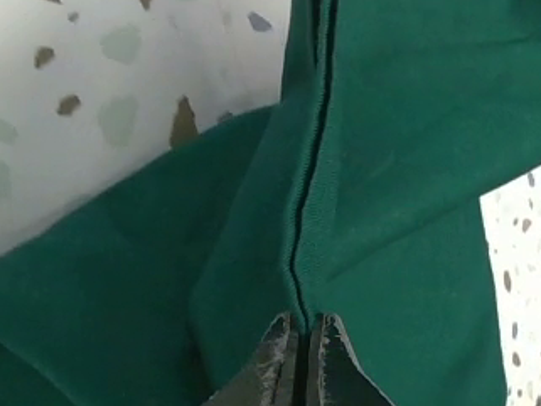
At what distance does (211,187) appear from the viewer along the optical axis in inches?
11.49

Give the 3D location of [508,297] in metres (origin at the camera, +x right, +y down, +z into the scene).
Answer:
(0.201, 0.080, 0.537)

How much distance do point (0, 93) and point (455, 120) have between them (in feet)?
0.55

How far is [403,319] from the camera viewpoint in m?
0.38

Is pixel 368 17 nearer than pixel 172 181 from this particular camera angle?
Yes

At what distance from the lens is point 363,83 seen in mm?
224

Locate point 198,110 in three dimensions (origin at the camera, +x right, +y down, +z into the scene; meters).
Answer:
(-0.033, -0.043, 0.313)

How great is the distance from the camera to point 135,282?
0.853ft

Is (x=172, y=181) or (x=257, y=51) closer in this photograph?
(x=172, y=181)

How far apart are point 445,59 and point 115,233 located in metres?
0.14

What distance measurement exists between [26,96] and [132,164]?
51 millimetres

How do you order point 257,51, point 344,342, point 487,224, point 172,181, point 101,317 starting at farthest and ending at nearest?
point 487,224 > point 257,51 > point 172,181 > point 101,317 > point 344,342

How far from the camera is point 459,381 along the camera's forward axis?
0.42 m

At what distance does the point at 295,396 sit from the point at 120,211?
18.8 centimetres

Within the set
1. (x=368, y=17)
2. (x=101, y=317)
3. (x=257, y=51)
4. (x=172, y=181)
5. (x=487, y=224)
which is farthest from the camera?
(x=487, y=224)

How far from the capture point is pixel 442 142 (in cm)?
23.5

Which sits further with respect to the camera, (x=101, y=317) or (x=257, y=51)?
(x=257, y=51)

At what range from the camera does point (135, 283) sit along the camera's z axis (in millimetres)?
260

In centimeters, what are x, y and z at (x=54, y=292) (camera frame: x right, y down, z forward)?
(-7.5, 3.2, 24.1)

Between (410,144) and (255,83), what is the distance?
12.7 cm

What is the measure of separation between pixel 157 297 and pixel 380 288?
0.15m

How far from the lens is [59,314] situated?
0.781ft

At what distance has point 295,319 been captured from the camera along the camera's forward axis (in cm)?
13.7
